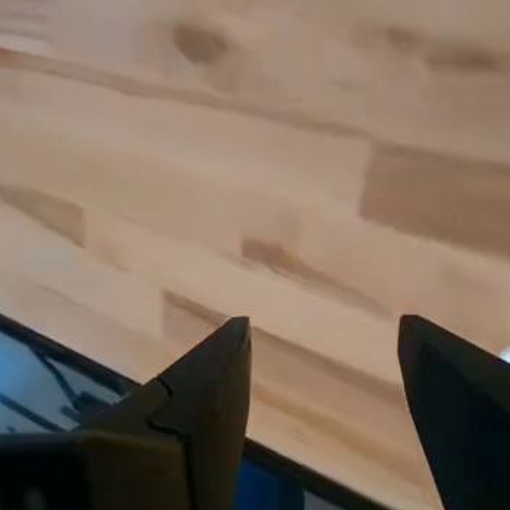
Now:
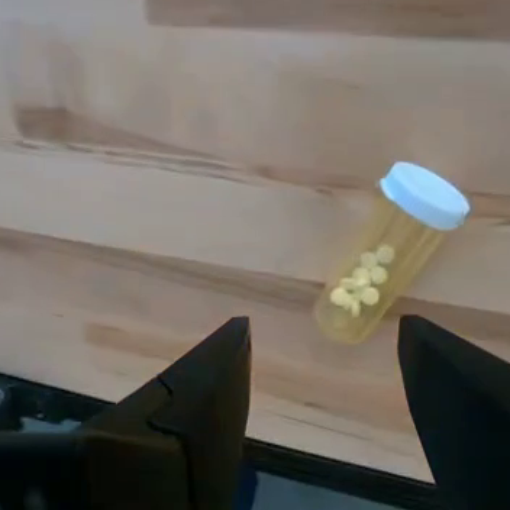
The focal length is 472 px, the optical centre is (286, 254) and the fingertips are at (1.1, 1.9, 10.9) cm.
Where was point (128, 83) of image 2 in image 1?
[331, 245]
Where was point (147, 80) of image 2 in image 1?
[344, 247]
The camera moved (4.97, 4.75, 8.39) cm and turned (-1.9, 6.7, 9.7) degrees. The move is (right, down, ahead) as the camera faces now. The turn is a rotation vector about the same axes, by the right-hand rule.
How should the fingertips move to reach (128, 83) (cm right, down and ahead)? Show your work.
Same point in image 1: (331, 245)
Lens distortion: small
Corrected for the turn = (331, 245) rotated by (1.9, -6.7, -9.7) degrees = (272, 227)
Shift in x = 272 − 128 = 144 px
Pixels from centre = 272 − 286 = -14 px
Depth = (focal length × move right − pixels from centre × move ahead) / shift = (472 × 4.97 − (-14) × 8.39) / 144 = (2345.84 − (-117.46)) / 144 = 2463.3 / 144 = 17.1 cm
Right of the camera = (x − centre x) × depth / focal length = (128 − 286) × 17.1 / 472 = -5.7 cm
Down from the camera = (y − centre y) × depth / focal length = (83 − 254) × 17.1 / 472 = -6.2 cm
Offset = (right, down, depth) − fingertips = (-5.7, -6.2, 17.1) − (1.1, 1.9, 10.9) = (-6.8, -8.1, 6.2) cm
Is that point where the fingertips would close? no
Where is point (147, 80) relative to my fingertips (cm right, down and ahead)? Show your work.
Same point in image 1: (344, 247)
Lens distortion: small
Corrected for the turn = (344, 247) rotated by (1.9, -6.7, -9.7) degrees = (286, 227)
Shift in y = 227 − 80 = 147 px
Pixels from centre = 227 − 254 = -27 px
Depth = (focal length × move down − pixels from centre × move ahead) / shift = (472 × 4.75 − (-27) × 8.39) / 147 = (2242 − (-226.53)) / 147 = 2468.53 / 147 = 16.8 cm
Right of the camera = (x − centre x) × depth / focal length = (147 − 286) × 16.8 / 472 = -4.9 cm
Down from the camera = (y − centre y) × depth / focal length = (80 − 254) × 16.8 / 472 = -6.2 cm
Offset = (right, down, depth) − fingertips = (-4.9, -6.2, 16.8) − (1.1, 1.9, 10.9) = (-6.0, -8.1, 5.9) cm
Is that point where the fingertips would close? no
